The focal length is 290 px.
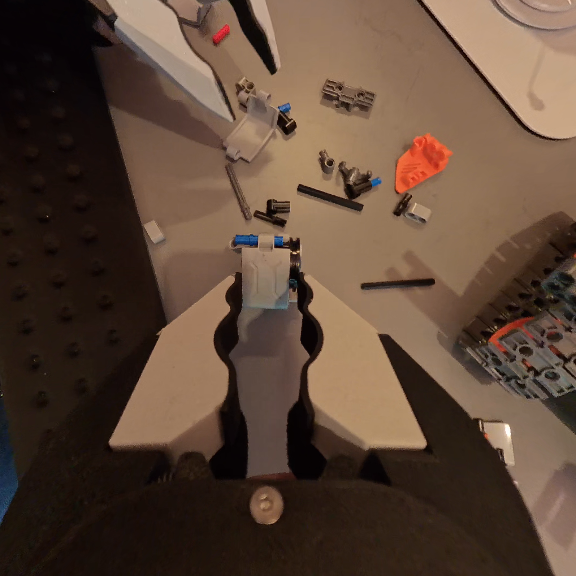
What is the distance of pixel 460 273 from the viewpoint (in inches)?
7.99

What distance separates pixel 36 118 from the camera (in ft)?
0.61

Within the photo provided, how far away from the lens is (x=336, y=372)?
0.08 m

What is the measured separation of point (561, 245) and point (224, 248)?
0.22 meters

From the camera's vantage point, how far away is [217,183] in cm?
20.8

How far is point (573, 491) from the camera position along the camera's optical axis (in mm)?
176

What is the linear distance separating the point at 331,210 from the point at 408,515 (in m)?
0.18

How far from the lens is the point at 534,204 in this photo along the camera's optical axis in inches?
8.52

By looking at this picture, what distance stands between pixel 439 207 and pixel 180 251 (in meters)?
0.18

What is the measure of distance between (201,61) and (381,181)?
0.13 m

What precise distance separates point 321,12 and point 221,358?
28.8cm

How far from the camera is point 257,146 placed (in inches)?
8.41

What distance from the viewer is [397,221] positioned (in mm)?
209

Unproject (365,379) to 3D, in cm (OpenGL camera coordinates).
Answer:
(2.0, -2.5, -7.8)

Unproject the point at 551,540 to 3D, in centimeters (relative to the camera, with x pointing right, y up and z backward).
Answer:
(15.1, -14.6, -17.0)

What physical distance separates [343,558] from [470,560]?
0.063 feet

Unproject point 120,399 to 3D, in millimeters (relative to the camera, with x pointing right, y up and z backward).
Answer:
(-41, -28, -67)

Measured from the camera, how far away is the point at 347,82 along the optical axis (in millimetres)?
231
